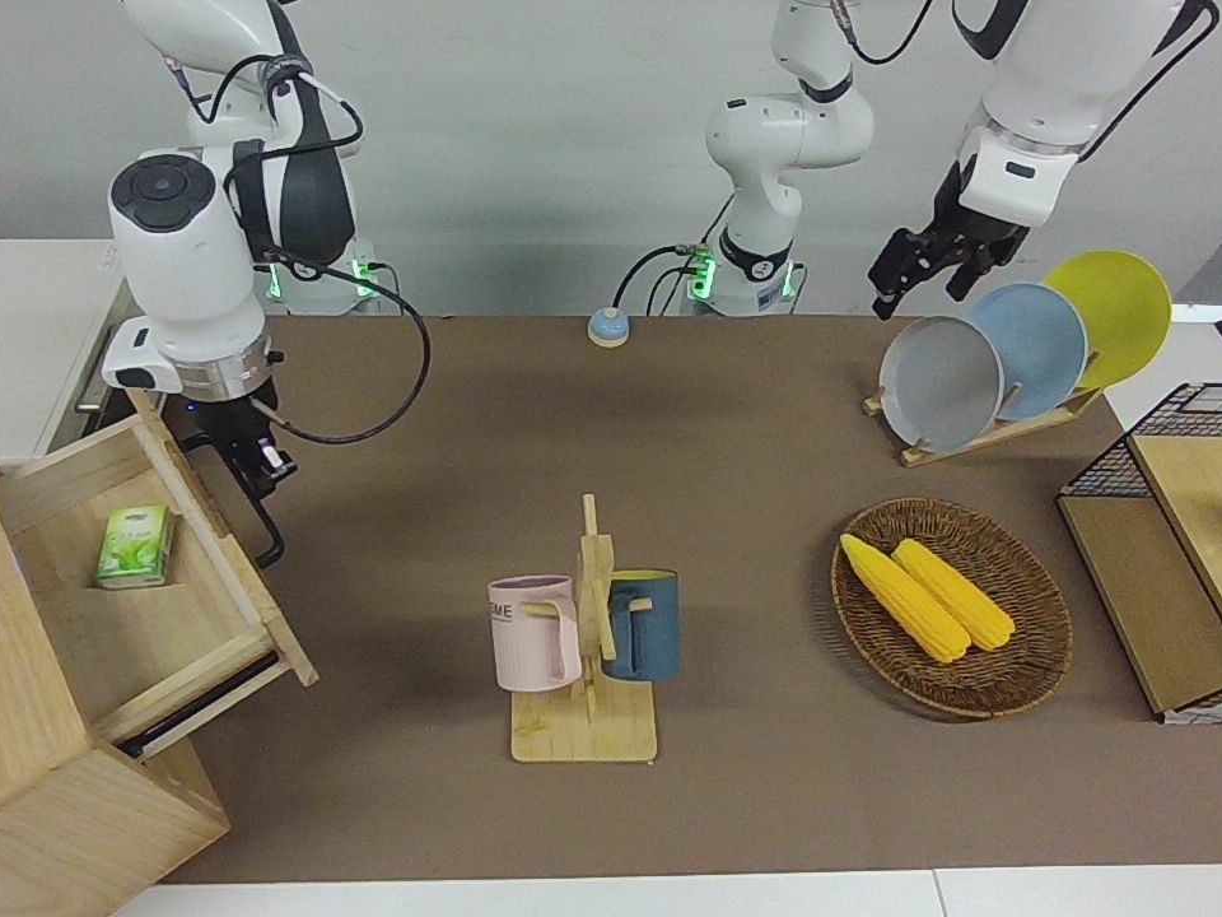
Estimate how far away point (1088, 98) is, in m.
0.566
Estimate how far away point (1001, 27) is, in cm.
59.3
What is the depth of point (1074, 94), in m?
0.565
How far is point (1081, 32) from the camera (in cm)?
53.7
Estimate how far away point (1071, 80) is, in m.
0.558
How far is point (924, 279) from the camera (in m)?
0.734
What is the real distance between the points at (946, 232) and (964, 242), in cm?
3.7
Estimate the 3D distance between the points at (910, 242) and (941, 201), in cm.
4.2
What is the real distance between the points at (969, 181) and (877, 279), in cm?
14.0
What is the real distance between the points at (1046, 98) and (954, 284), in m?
0.248
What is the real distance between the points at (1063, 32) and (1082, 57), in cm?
2.2
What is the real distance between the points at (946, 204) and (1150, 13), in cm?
18.9
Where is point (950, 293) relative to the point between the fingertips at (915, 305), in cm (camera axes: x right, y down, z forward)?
4.0, -1.4, 0.9
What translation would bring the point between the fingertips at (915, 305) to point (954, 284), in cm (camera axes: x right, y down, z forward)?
4.0, -2.1, 0.1
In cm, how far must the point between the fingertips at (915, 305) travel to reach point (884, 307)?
5.7
